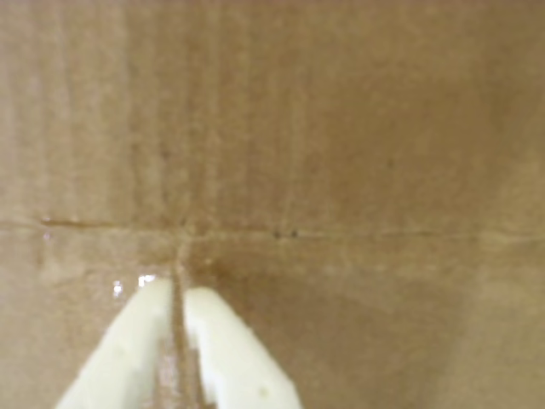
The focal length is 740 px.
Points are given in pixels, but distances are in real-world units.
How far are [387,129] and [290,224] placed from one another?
0.87 inches

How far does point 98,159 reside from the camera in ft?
0.370

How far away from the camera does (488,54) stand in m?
0.105

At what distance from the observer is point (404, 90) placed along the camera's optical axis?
0.106 metres

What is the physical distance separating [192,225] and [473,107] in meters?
0.048

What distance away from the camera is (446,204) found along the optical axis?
0.115 m

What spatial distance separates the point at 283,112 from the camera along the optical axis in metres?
0.107

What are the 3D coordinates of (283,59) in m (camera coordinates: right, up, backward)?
(0.001, 0.020, -0.104)

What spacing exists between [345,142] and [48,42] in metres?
0.045

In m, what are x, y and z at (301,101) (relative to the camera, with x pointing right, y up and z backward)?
(0.004, 0.014, -0.106)

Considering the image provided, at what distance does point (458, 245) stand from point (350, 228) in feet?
0.060

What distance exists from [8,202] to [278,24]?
5.3cm

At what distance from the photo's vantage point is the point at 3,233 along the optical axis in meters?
0.123

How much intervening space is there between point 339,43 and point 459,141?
0.078ft

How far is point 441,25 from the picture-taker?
0.103m

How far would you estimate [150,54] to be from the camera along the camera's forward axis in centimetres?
10.3

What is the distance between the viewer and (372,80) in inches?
4.15

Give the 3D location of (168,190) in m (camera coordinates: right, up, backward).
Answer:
(-0.017, 0.001, -0.116)
